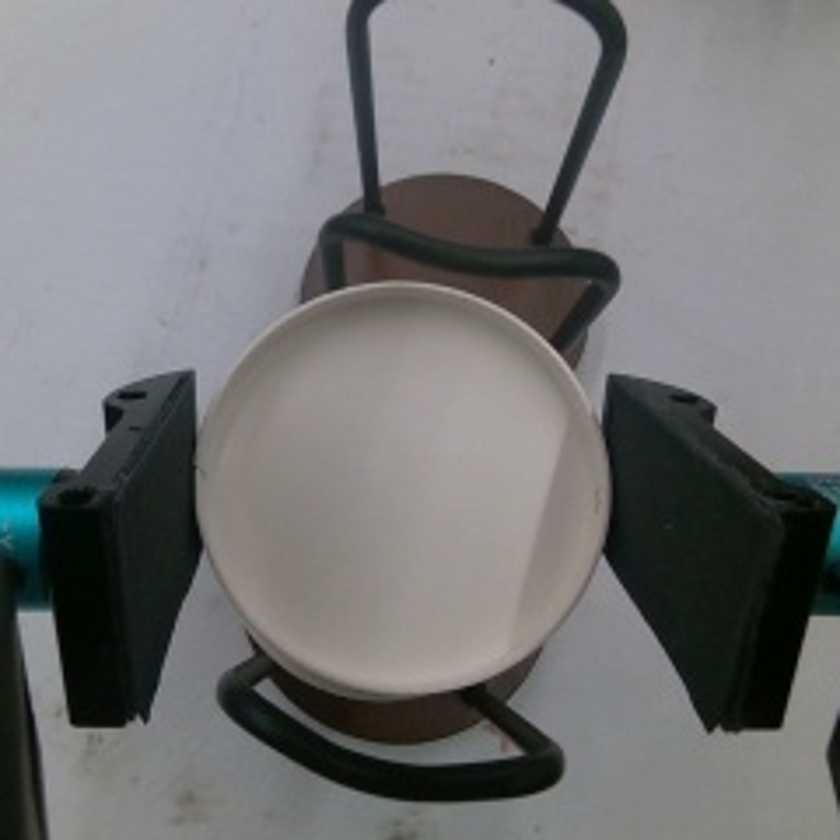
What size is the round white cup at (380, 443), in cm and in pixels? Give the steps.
Actual span ~ 5.4 cm
Opposite edges: (310, 302), (496, 674)
Apparent span = sqrt((496 - 310)**2 + (674 - 302)**2) = 416 px
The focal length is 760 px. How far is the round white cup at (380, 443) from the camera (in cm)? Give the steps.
Depth = focal length * actual span / apparent span = 760 * 5.4 / 416 = 9.9 cm
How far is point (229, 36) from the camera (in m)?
0.333
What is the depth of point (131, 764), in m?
0.260
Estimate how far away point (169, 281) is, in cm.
30.4
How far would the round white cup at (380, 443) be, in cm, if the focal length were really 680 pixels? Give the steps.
Depth = focal length * actual span / apparent span = 680 * 5.4 / 416 = 8.8 cm
